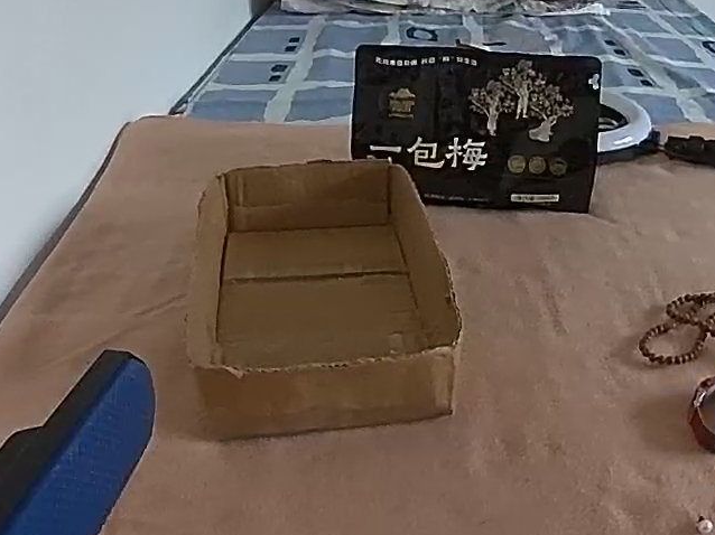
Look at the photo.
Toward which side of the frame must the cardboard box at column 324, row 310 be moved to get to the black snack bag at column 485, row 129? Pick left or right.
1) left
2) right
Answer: 2
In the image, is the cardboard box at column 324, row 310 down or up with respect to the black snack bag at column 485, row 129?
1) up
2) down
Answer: 2
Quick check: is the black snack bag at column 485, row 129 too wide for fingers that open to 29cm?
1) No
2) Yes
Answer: 1
